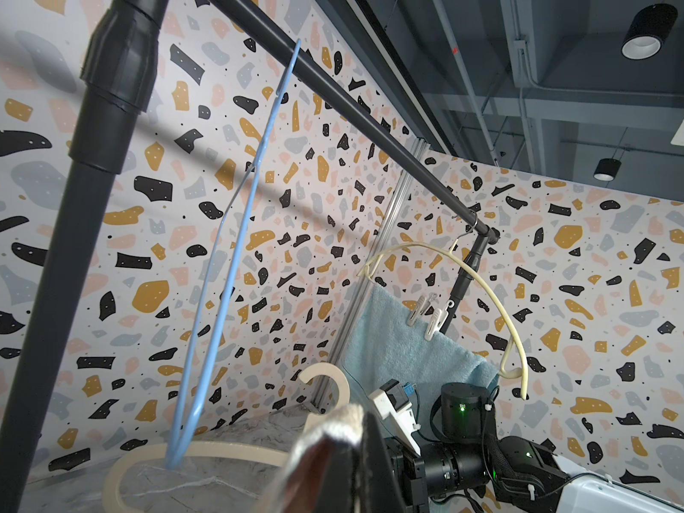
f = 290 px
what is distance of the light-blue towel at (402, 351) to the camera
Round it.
approx. 52 cm
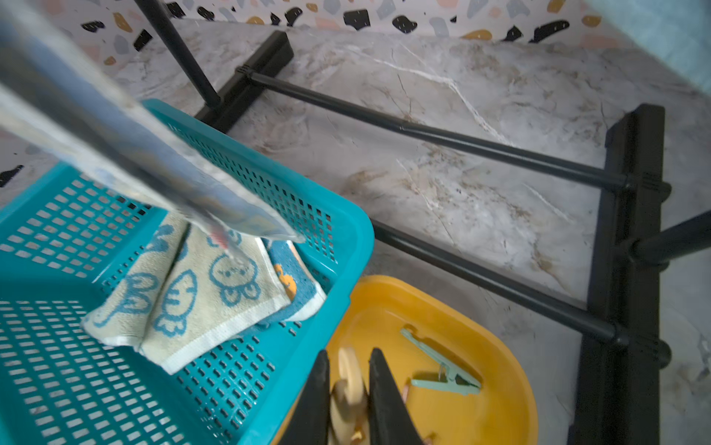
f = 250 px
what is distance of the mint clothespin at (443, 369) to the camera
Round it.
approx. 23 cm
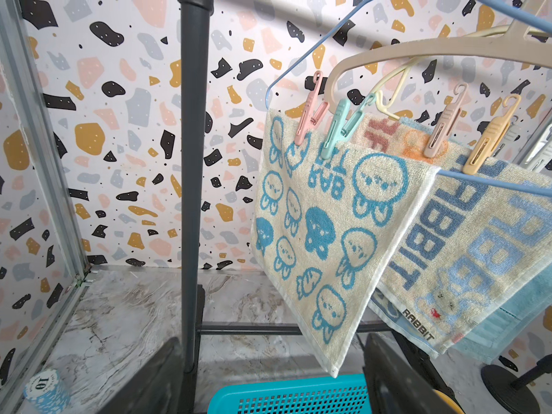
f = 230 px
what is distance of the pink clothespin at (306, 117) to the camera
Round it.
approx. 29 cm
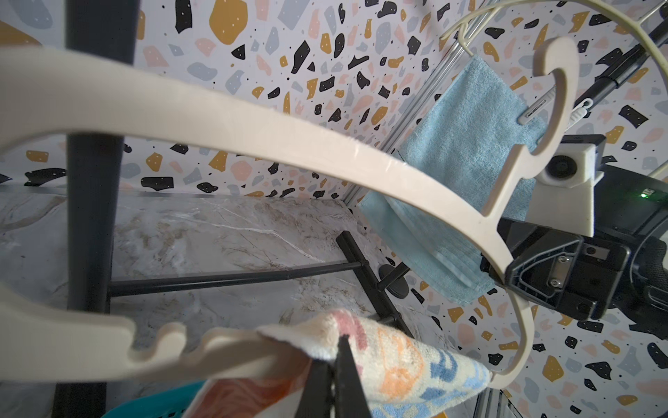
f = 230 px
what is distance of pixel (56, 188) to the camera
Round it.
approx. 38 cm
